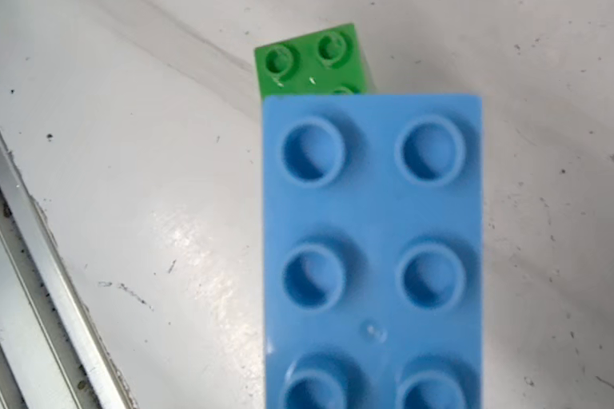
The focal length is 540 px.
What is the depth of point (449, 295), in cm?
7.4
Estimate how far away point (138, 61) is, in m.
0.253
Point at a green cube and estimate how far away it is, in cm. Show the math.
Pixel: (315, 63)
Edges: (258, 75), (362, 57)
Size in pixels = sqrt((362 - 258)**2 + (75 - 57)**2) = 106 px
Real size ~ 3.1 cm
Depth = focal length * real size / size in pixels = 540 * 3.1 / 106 = 15.8 cm
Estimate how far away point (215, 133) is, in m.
0.242
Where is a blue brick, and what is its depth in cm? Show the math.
Pixel: (373, 163)
Edges: (265, 333), (480, 333)
Size in pixels = 480 - 265 = 215 px
Real size ~ 3.1 cm
Depth = focal length * real size / size in pixels = 540 * 3.1 / 215 = 7.8 cm
